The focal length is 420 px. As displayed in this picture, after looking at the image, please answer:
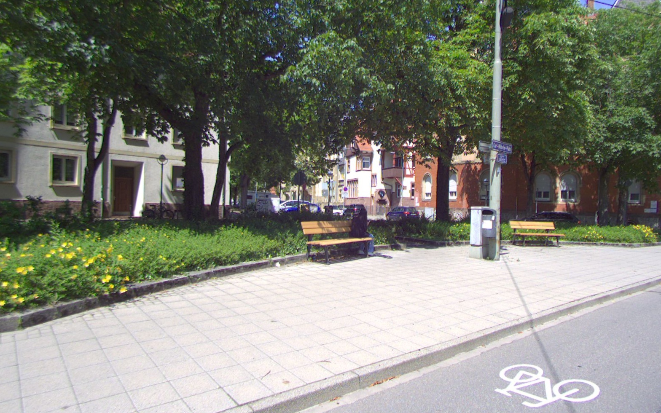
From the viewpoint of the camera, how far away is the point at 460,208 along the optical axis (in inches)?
1437

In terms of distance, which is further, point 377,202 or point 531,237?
point 377,202

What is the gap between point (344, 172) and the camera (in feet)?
221

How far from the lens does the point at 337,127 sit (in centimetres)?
1550

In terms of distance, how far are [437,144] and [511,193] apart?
72.7 ft

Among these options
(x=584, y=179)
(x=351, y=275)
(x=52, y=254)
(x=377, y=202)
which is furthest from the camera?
(x=377, y=202)

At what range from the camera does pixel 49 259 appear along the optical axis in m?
4.97

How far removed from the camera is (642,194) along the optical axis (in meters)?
33.5

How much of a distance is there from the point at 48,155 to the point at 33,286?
2202 cm

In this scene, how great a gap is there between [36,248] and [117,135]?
21890 mm

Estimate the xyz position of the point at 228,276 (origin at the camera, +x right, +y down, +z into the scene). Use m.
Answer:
(-1.66, 1.09, 6.81)

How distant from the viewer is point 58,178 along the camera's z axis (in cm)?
2341

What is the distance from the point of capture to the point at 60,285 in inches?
184

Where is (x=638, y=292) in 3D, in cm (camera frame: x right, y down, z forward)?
(581, 156, 782)

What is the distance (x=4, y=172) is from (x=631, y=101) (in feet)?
103

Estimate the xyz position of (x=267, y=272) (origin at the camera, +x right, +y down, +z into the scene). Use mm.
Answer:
(-1102, 1120, 7306)

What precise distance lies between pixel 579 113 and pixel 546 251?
7.10m

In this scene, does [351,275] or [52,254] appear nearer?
[52,254]

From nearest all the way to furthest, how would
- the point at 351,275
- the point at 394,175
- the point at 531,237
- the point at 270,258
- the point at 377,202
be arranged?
the point at 351,275
the point at 270,258
the point at 531,237
the point at 394,175
the point at 377,202

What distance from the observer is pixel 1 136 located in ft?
68.8

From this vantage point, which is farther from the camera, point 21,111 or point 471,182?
point 471,182

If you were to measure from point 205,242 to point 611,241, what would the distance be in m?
15.7

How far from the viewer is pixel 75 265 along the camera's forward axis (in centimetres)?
473
